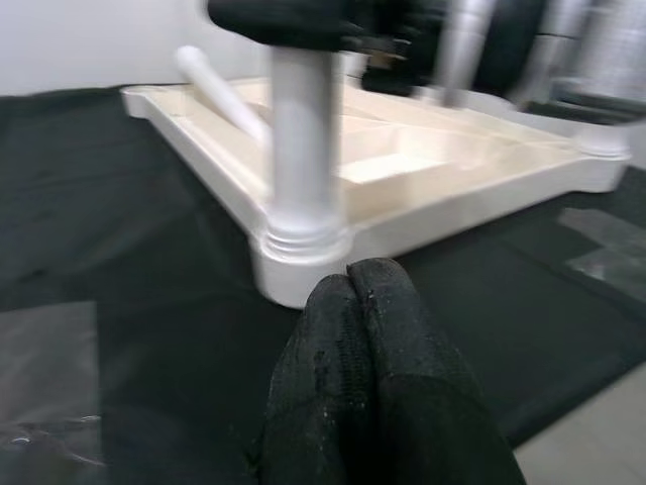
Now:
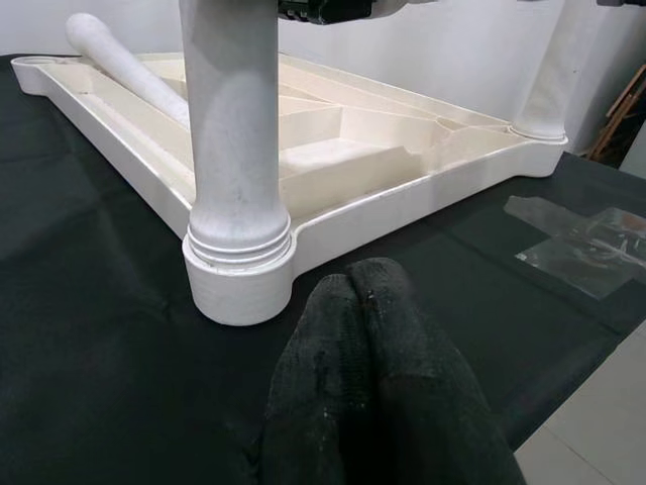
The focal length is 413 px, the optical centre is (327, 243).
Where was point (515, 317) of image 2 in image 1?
[559, 318]
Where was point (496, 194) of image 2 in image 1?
[551, 206]
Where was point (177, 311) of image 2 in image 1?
[249, 296]
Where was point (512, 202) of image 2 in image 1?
[567, 214]
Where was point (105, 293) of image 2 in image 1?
[192, 279]
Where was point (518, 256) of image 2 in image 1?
[569, 263]
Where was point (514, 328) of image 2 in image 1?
[557, 327]
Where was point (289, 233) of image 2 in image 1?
[346, 234]
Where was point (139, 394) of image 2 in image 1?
[219, 358]
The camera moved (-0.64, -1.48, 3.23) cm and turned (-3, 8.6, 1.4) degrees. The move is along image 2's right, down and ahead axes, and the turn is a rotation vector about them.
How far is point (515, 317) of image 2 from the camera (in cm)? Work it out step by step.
Match in image 1: (559, 318)
Lens distortion: small
With the camera's turn undone = (559, 318) rotated by (3, -8.6, -1.4) degrees = (483, 287)
Shift in x = 483 − 515 = -32 px
Pixels from centre = 483 − 327 = 156 px
Depth = (focal length × move right − pixels from centre × move ahead) ÷ shift = (413 × (-0.64) − 156 × 3.23) ÷ (-32) = (-264.32 − 503.88) ÷ (-32) = -768.2 ÷ (-32) = 24.0 cm
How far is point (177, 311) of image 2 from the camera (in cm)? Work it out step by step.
Match in image 1: (249, 296)
Lens distortion: small
With the camera's turn undone = (249, 296) rotated by (3, -8.6, -1.4) degrees = (184, 279)
Shift in y = 279 − 311 = -32 px
Pixels from centre = 279 − 243 = 36 px
Depth = (focal length × move down − pixels from centre × move ahead) ÷ shift = (413 × (-1.48) − 36 × 3.23) ÷ (-32) = (-611.24 − 116.28) ÷ (-32) = -727.52 ÷ (-32) = 22.7 cm
